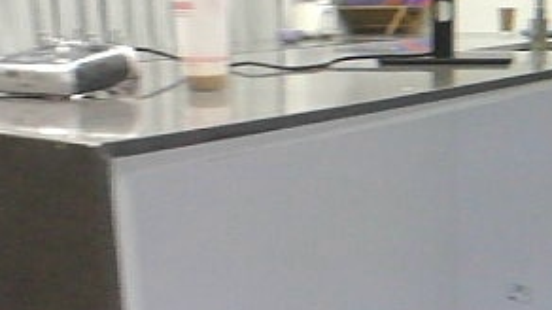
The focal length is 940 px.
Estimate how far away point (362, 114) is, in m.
1.024
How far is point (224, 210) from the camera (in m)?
1.240
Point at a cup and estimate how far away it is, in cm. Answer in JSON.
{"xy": [199, 6], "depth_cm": 121.3}
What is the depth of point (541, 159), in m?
1.793
